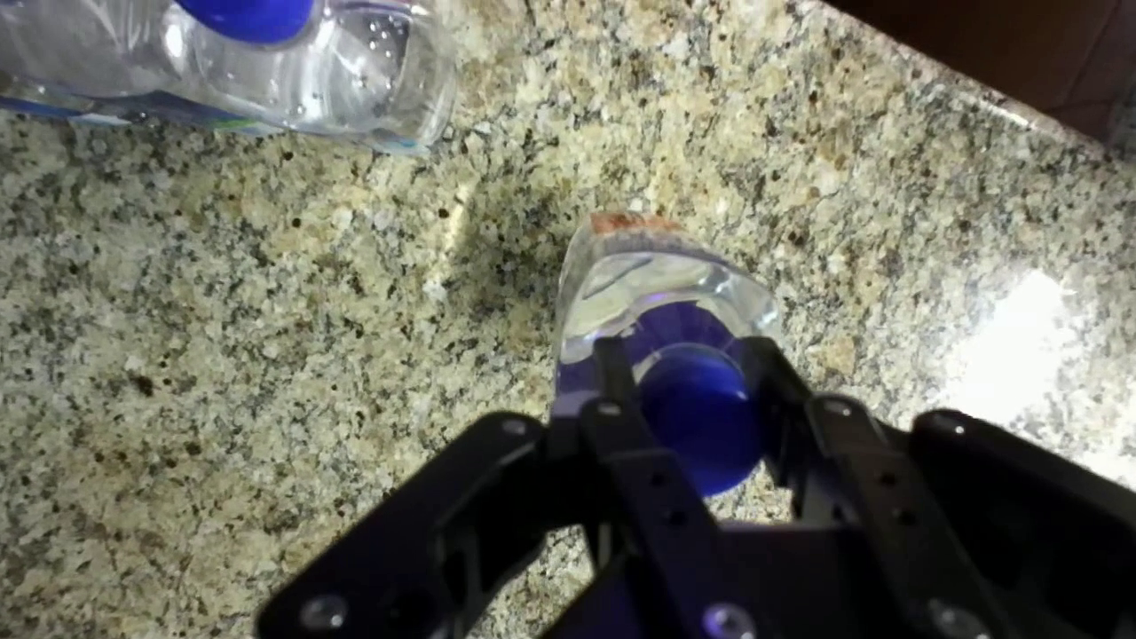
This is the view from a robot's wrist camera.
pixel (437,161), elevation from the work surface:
0.0 centimeters
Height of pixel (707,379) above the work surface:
19.9 centimeters
